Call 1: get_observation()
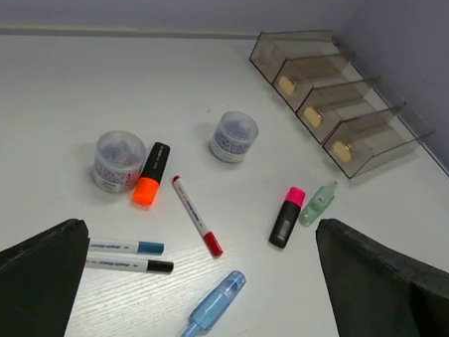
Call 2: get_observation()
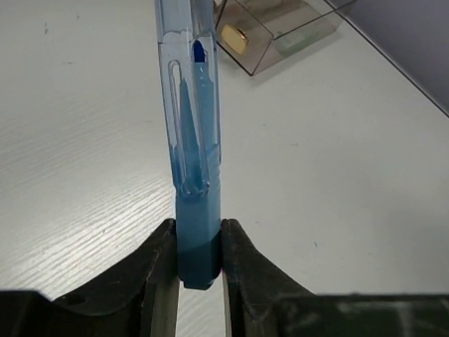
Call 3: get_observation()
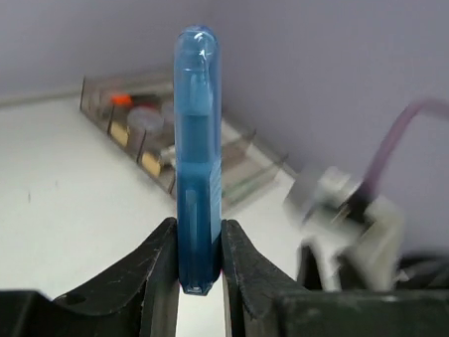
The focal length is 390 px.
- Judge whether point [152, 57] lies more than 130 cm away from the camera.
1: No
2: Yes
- 1
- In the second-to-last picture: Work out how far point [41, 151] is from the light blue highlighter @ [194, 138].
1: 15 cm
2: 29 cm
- 2
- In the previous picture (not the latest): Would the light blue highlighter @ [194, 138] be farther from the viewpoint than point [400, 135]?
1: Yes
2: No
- 2
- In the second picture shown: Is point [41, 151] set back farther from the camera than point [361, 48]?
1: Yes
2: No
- 2
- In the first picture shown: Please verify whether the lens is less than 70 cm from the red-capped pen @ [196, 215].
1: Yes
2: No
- 1
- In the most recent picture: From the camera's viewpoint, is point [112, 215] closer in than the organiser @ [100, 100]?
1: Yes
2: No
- 1
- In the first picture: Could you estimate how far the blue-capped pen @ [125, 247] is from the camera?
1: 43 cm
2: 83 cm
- 1
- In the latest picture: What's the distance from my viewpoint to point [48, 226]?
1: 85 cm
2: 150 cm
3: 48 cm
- 3
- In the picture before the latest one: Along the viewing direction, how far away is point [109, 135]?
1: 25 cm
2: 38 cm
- 2
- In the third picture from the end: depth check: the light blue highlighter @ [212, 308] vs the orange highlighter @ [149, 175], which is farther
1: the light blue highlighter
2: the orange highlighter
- 2
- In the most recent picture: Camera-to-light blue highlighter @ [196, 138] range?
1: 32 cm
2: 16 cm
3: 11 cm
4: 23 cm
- 3
